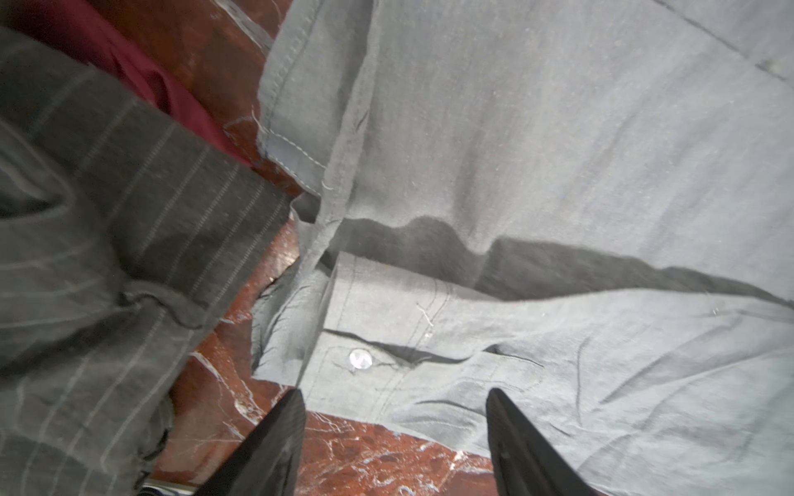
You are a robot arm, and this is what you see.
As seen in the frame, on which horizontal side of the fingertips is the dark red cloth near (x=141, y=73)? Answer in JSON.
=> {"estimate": "left"}
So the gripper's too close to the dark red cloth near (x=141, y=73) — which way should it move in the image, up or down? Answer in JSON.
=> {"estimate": "down"}
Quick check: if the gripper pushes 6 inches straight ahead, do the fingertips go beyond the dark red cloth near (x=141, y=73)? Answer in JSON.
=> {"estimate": true}
